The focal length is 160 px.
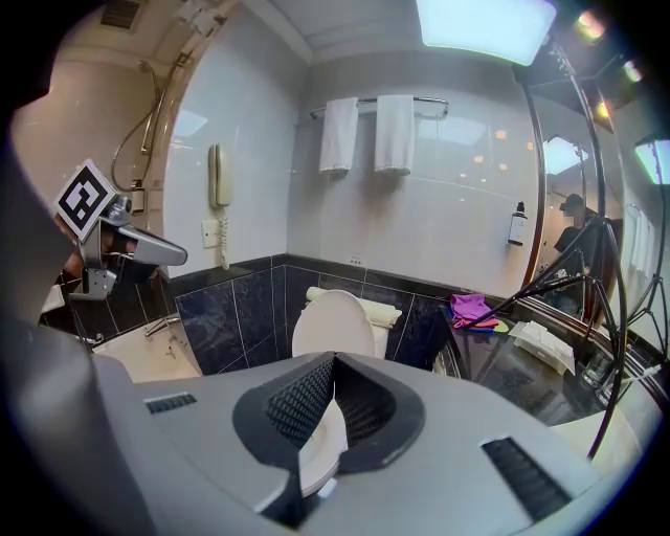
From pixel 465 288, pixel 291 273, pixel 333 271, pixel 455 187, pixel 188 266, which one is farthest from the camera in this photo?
pixel 291 273

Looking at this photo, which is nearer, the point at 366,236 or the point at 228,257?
the point at 228,257

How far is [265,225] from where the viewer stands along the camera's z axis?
2.263 feet

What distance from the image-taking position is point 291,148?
68.9cm

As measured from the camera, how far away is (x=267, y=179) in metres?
0.626

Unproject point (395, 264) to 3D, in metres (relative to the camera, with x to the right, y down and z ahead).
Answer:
(0.254, -0.038, 0.647)

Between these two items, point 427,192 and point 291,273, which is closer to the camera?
point 427,192

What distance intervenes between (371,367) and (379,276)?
0.628m

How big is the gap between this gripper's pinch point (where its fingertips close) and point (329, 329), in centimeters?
52.0

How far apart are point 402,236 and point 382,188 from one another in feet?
0.697

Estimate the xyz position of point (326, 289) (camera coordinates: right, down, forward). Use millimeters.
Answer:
(-49, 85, 815)

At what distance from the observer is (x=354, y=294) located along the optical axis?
755mm

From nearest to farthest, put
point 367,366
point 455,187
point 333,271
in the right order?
point 367,366, point 455,187, point 333,271

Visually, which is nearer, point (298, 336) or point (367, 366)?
point (367, 366)

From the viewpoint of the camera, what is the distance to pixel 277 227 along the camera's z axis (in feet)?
2.514

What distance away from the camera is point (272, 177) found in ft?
2.125

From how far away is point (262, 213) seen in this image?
652 millimetres

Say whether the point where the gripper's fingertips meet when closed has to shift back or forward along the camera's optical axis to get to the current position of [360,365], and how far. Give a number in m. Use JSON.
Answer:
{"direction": "back", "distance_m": 0.020}

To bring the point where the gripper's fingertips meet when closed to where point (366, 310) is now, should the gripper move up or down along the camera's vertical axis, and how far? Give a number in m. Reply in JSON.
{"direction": "down", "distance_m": 0.105}

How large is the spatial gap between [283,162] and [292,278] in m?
0.623

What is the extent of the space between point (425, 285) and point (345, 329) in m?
0.376

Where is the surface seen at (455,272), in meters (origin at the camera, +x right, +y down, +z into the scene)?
(0.489, -0.002, 0.553)

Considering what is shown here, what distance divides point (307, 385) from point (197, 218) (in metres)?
0.594

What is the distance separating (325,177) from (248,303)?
0.692 m

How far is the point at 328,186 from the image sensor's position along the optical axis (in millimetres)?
681

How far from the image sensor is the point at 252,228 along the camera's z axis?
2.057ft

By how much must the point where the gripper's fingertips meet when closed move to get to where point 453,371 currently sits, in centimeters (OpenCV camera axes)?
(33.8, 22.1, 23.3)
